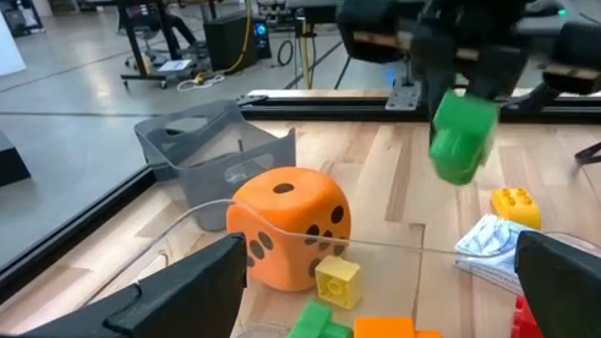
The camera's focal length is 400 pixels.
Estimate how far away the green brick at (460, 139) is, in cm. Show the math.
Actual size ≈ 3.5 cm
Edges: (434, 132), (491, 147)
Size in pixels = √((491 - 434)² + (147 - 132)²) = 59 px
Depth = focal length × actual size / size in pixels = 400 × 3.5 / 59 = 23.7 cm
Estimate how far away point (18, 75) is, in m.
4.677
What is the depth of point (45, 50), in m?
5.306
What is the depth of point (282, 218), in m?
0.304
